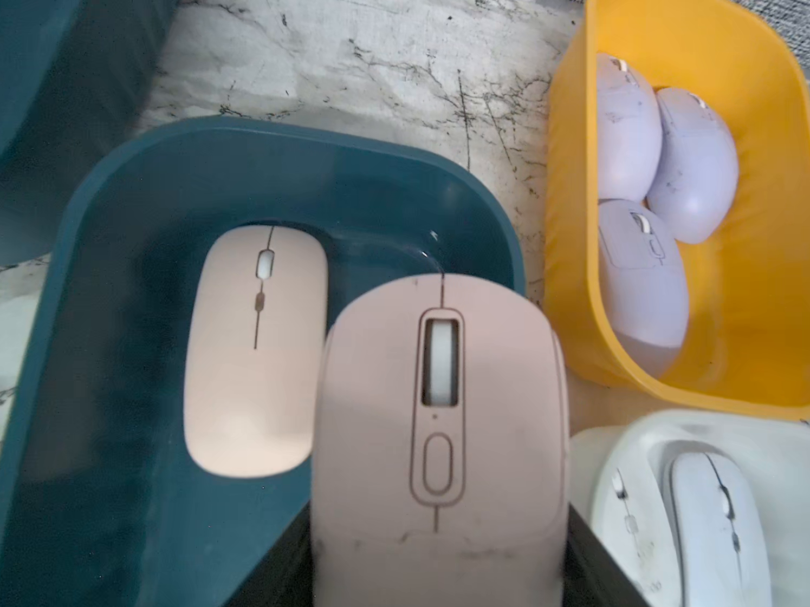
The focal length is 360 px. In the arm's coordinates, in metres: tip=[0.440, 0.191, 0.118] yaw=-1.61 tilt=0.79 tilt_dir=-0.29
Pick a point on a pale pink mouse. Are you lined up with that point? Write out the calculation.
Pale pink mouse: at (439, 450)
Where the gripper would land if lowered vertically: (445, 524)
Error right in the picture ≈ -0.009 m
Error up in the picture ≈ 0.019 m
Picture right, in the arm's axes = (cos(yaw), sin(yaw)) = (cos(-1.61), sin(-1.61)) = (-0.039, -0.999)
Picture up, in the arm's axes = (-sin(yaw), cos(yaw)) = (0.999, -0.039)
Move = error right × picture right + error up × picture up = -0.009 × (-0.039, -0.999) + 0.019 × (0.999, -0.039) = (0.019, 0.008) m
Target = tip + move = (0.440, 0.191) + (0.019, 0.008) = (0.459, 0.199) m
Distance to move = √(0.019² + 0.008²) = 0.021 m
Lined up (within 0.02 m)? 0.021 ≥ 0.02, so no
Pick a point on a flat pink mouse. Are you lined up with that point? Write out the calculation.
Flat pink mouse: at (255, 359)
Where the gripper would land if lowered vertically: (445, 524)
Error right in the picture ≈ -0.067 m
Error up in the picture ≈ 0.049 m
Picture right, in the arm's axes = (cos(yaw), sin(yaw)) = (cos(-1.61), sin(-1.61)) = (-0.039, -0.999)
Picture up, in the arm's axes = (-sin(yaw), cos(yaw)) = (0.999, -0.039)
Move = error right × picture right + error up × picture up = -0.067 × (-0.039, -0.999) + 0.049 × (0.999, -0.039) = (0.052, 0.065) m
Target = tip + move = (0.440, 0.191) + (0.052, 0.065) = (0.492, 0.256) m
Distance to move = √(0.052² + 0.065²) = 0.083 m
Lined up (within 0.02 m)? 0.083 ≥ 0.02, so no
